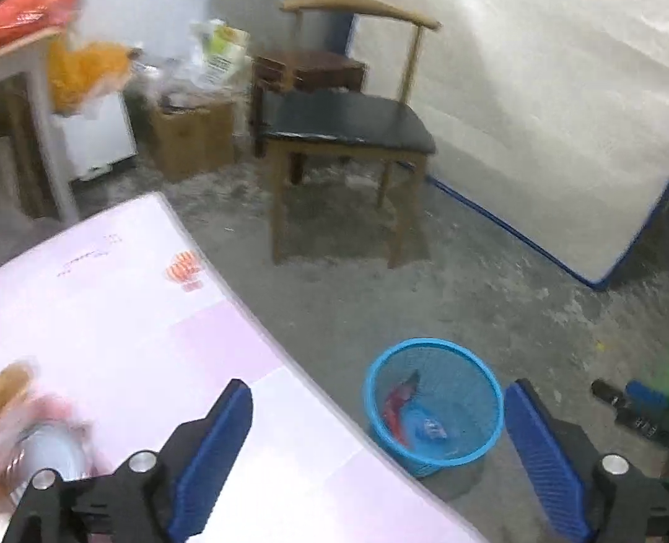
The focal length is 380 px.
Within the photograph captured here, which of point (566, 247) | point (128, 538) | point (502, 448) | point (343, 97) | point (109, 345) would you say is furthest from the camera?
point (566, 247)

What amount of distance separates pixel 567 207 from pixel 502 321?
50.6 centimetres

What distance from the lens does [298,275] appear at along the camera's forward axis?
1.056m

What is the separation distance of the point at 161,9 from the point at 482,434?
2.162 m

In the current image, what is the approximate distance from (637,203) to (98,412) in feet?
4.612

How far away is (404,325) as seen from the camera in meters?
0.967

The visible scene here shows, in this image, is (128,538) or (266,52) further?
(266,52)

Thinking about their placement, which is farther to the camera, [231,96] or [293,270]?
[231,96]

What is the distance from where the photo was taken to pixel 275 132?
809 mm

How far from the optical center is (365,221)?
1.270 metres

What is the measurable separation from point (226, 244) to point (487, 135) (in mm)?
974

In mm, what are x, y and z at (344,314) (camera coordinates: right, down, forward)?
(26, 109, 972)

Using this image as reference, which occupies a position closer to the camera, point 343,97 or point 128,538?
point 128,538

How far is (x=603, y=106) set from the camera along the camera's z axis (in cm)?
90.7

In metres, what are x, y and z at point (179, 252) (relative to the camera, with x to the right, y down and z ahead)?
(-0.176, -0.022, 0.406)

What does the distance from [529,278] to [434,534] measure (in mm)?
1132

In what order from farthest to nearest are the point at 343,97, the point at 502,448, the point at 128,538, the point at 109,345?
1. the point at 343,97
2. the point at 502,448
3. the point at 109,345
4. the point at 128,538

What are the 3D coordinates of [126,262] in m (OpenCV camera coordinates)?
(-0.236, -0.013, 0.385)

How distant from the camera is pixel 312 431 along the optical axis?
0.283 metres

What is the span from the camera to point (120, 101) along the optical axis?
125.1 centimetres

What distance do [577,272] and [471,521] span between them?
100.4cm

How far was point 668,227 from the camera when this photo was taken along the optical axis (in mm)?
1765

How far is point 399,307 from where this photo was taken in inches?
39.89
